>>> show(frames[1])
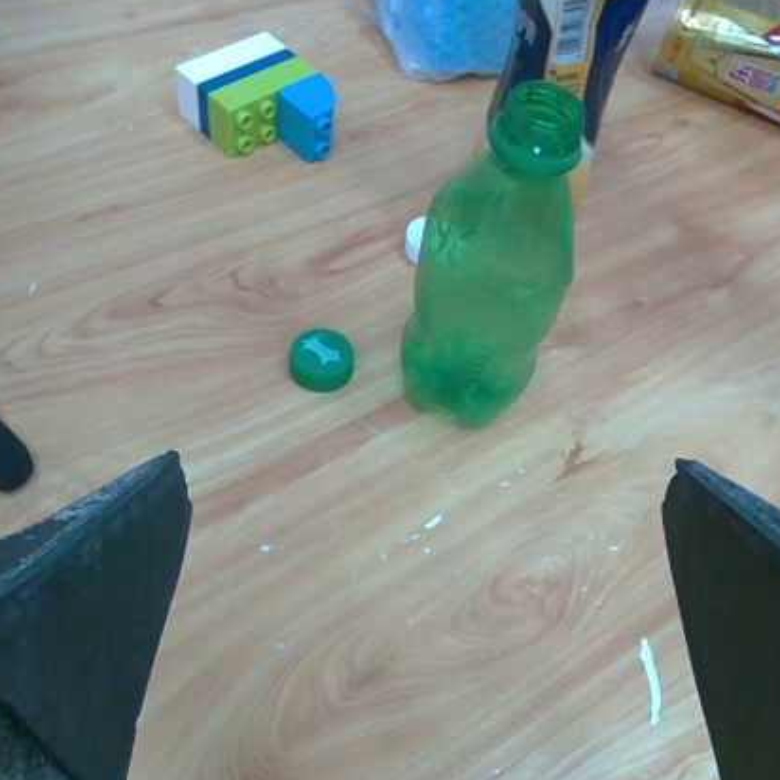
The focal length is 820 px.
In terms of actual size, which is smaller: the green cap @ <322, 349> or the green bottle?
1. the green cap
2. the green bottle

1. the green cap

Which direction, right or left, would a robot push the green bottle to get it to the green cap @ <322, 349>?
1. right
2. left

2. left

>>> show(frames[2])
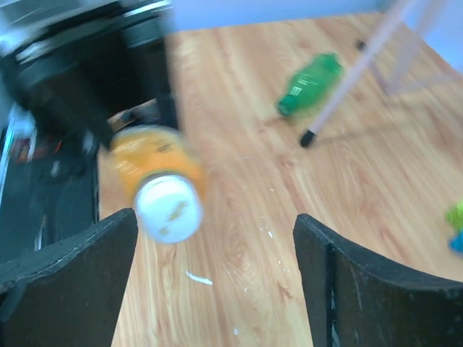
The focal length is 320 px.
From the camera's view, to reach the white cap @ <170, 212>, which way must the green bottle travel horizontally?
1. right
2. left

2. left

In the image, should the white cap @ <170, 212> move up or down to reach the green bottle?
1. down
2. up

2. up

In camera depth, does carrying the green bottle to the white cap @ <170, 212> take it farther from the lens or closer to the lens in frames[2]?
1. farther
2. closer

2. closer

